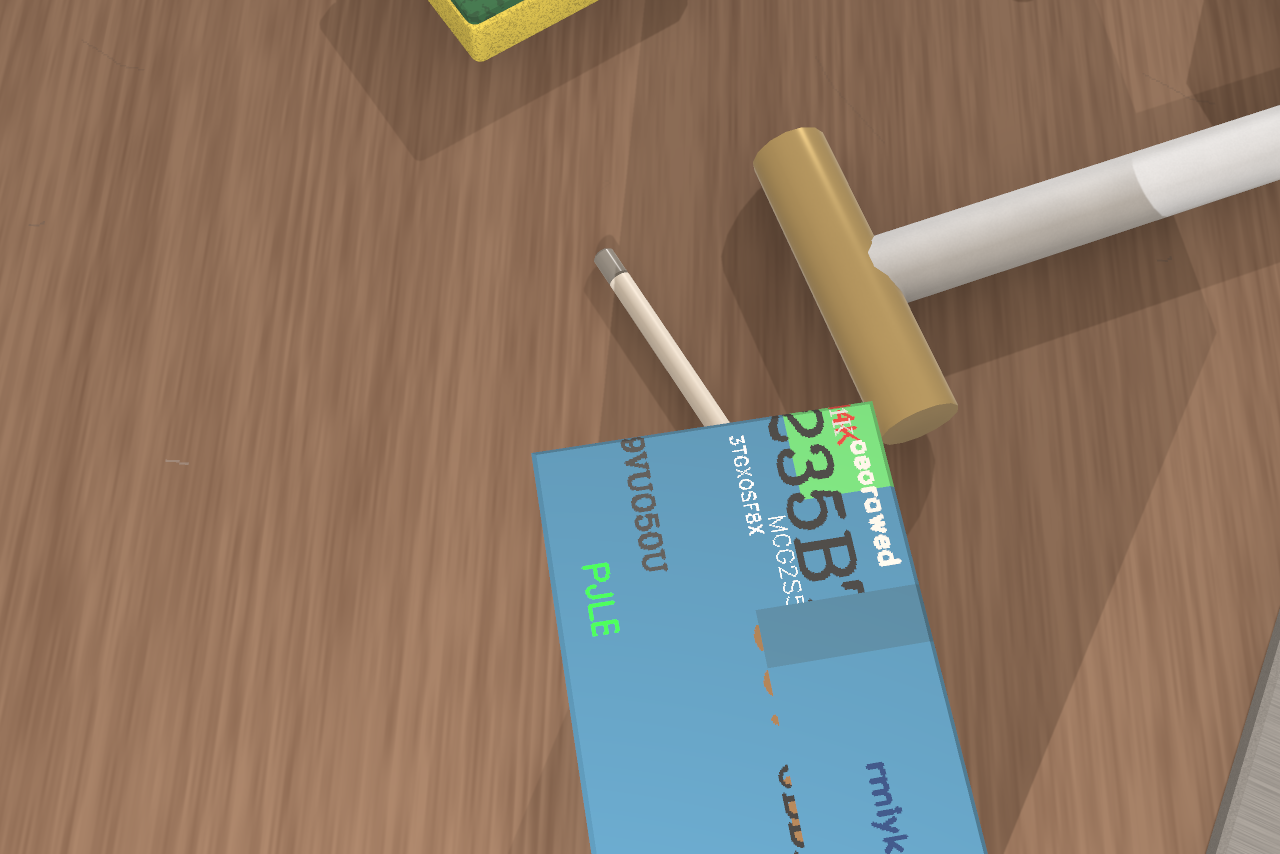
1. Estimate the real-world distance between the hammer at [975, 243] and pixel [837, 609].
27 centimeters
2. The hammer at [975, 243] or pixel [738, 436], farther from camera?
the hammer at [975, 243]
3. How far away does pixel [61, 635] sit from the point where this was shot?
43 centimeters
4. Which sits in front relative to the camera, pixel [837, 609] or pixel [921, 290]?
pixel [837, 609]
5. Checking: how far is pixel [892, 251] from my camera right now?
46 centimeters
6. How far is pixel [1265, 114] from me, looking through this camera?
48 centimeters
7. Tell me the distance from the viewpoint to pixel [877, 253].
46 centimeters
